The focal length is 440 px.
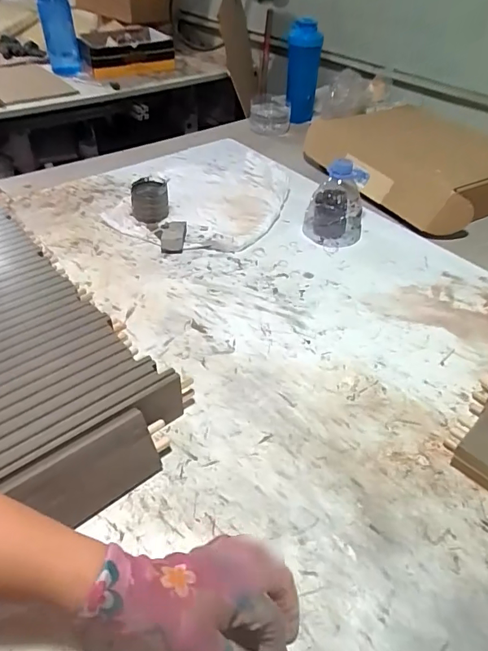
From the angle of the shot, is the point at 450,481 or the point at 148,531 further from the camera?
the point at 450,481

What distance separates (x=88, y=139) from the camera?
215.7 centimetres

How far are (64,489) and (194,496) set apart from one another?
0.395 ft

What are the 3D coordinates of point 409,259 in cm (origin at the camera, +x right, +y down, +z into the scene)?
(27.4, -10.9, 73.5)

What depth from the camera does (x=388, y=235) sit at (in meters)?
0.793

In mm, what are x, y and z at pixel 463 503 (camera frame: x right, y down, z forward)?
(218, 176, 438)

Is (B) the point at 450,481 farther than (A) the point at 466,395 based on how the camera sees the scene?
No

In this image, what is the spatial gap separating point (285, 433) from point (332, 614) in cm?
17.3

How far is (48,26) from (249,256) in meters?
1.984

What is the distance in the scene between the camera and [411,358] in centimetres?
58.1

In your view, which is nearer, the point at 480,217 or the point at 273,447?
the point at 273,447

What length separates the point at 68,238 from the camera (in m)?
0.793

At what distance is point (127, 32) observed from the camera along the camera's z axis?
2.267 meters

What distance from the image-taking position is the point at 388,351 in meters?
0.591

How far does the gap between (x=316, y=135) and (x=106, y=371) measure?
2.679ft

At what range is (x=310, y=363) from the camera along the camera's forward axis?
0.570 metres

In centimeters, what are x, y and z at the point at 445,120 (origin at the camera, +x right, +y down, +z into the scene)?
(44.7, -45.6, 98.5)

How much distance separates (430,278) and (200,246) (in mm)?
380

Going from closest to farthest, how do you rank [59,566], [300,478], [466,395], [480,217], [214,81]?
[59,566] → [300,478] → [466,395] → [480,217] → [214,81]

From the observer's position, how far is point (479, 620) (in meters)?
0.365

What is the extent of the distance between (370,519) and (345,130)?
865 millimetres

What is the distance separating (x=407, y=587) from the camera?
381mm

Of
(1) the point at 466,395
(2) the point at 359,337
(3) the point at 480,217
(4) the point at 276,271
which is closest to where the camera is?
(1) the point at 466,395
